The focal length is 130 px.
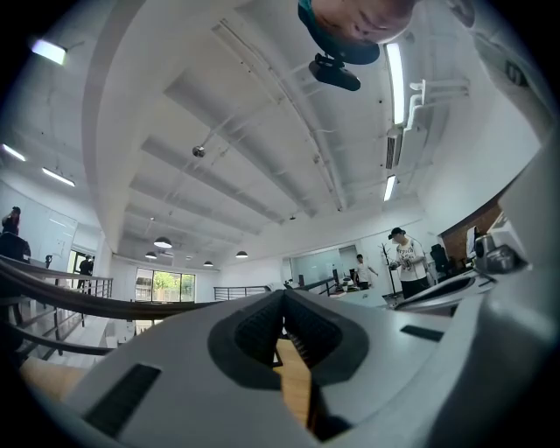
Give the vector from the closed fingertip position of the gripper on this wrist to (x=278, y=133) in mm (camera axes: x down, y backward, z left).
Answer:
(-1769, -2073, 17)

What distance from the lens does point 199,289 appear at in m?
5.424

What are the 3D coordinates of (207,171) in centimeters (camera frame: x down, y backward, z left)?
(-135.9, -295.6, 179.7)

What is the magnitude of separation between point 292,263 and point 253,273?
182.5cm

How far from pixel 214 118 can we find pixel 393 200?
5766 millimetres

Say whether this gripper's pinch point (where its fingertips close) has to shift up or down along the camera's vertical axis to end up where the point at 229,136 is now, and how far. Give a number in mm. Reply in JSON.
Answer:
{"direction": "up", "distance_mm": 1687}

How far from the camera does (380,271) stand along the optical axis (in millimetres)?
3634

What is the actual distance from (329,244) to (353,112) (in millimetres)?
4100

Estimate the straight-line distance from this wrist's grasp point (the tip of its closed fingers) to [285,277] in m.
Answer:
5.864

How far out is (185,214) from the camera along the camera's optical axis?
4.255 m

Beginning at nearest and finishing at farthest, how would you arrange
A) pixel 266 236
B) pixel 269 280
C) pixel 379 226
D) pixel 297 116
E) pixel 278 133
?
pixel 297 116
pixel 278 133
pixel 379 226
pixel 269 280
pixel 266 236

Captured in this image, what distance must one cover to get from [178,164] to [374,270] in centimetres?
645.3

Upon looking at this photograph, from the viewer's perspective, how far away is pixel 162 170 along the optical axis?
101.13 inches

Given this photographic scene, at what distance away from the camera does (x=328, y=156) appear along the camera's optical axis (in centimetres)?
246.6

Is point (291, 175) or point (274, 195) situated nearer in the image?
point (291, 175)

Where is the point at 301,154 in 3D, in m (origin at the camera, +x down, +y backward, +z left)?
(-1.538, -2.655, -0.485)

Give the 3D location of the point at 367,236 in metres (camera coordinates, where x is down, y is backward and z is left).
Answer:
(0.416, -4.109, -3.107)

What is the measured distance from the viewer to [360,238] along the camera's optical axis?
13.900ft

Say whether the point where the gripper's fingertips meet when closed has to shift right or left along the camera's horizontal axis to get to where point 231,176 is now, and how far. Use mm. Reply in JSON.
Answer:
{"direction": "left", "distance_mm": 1258}

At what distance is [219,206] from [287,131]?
10.898ft

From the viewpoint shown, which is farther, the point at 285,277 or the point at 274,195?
the point at 285,277

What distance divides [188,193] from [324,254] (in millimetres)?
5493

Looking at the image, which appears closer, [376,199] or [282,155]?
[282,155]

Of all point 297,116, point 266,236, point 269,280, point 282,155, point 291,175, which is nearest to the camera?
point 297,116

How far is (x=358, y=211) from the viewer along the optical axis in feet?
14.767

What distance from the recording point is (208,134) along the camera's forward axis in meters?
2.060

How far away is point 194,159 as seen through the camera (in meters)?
2.568
